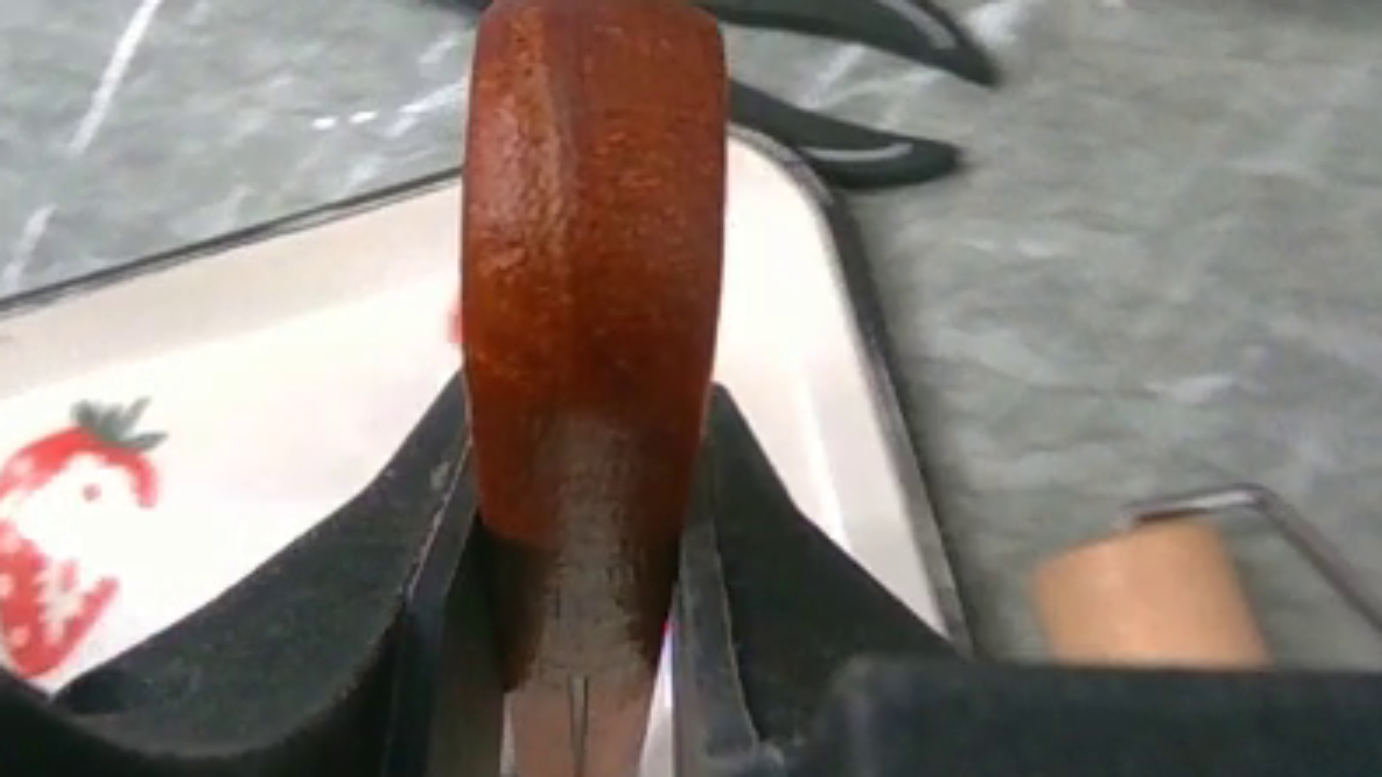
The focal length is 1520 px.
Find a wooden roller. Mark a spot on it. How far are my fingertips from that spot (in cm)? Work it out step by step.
Where the fingertips would meet: at (601, 414), depth: about 14.9 cm
Wooden roller: at (596, 71), depth: about 8.5 cm
Forward = object depth - fingertip depth = 8.5 - 14.9 = -6.4 cm
Right of the fingertips: about 0.2 cm
Down from the fingertips: about -2.7 cm
Straight-line distance = sqrt(forward^2 + right^2 + down^2) = sqrt((-6.4)^2 + 0.2^2 + (-2.7)^2) = 6.9 cm
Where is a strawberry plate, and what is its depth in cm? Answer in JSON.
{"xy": [103, 439], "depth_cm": 38.2}
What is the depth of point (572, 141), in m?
0.085
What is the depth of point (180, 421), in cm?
38.0
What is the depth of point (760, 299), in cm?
36.1
